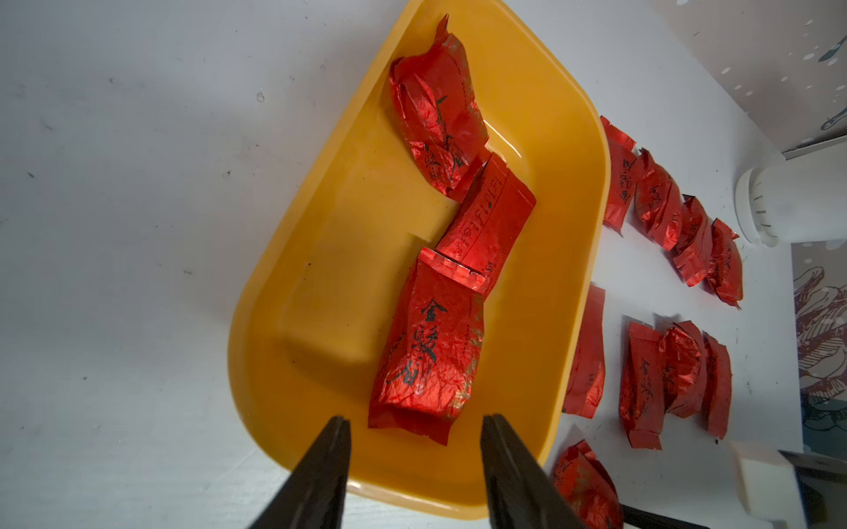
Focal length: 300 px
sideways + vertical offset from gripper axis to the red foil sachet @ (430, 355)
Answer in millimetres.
right 7 millimetres, down 33 millimetres
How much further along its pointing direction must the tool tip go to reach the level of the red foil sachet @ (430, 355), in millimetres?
64 millimetres
